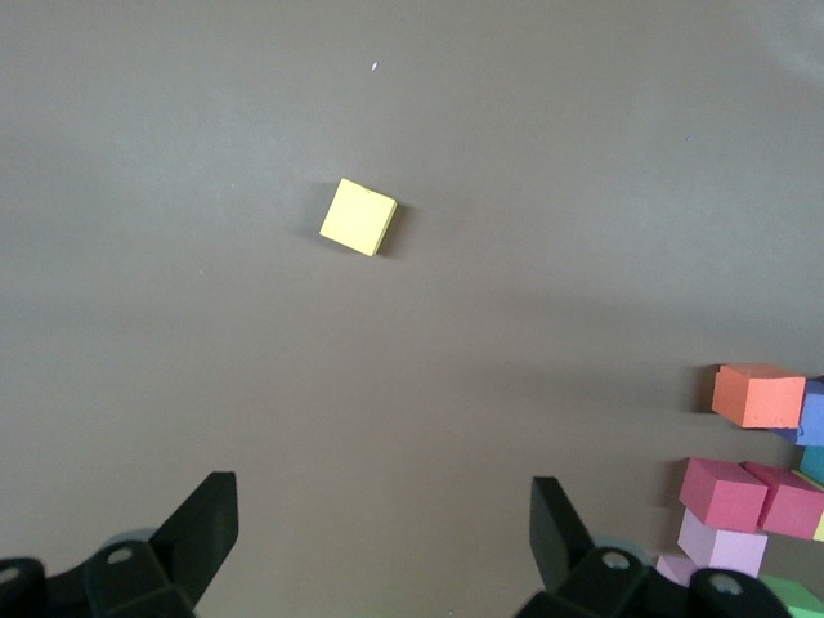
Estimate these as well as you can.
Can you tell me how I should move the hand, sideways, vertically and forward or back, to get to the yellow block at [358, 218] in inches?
2.0 to the left, then 5.1 up, then 14.4 forward
